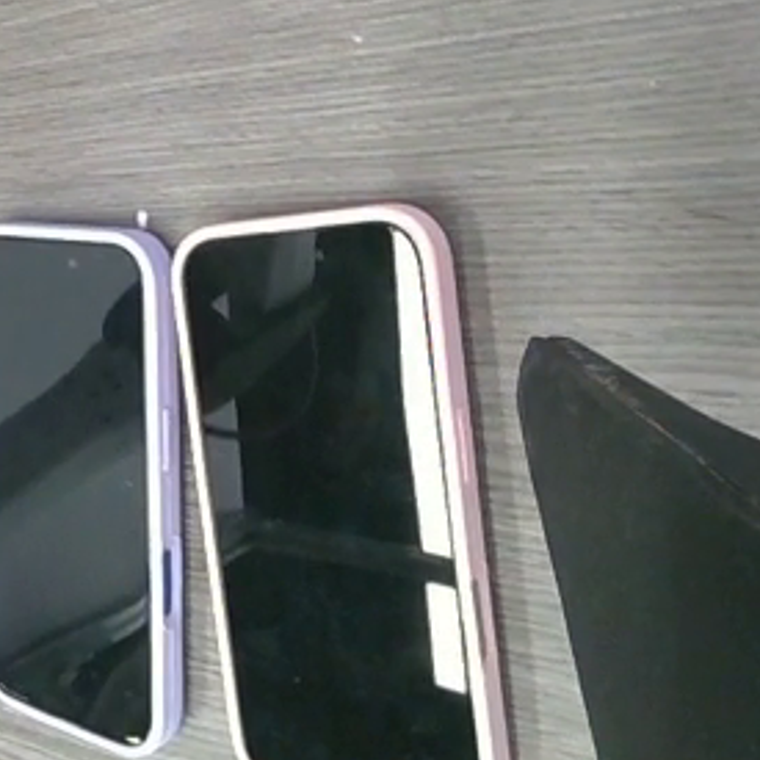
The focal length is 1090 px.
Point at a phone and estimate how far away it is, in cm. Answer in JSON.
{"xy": [73, 363], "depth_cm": 30.9}
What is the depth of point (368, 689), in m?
0.266
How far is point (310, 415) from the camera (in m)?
0.267
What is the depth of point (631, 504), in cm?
10.9
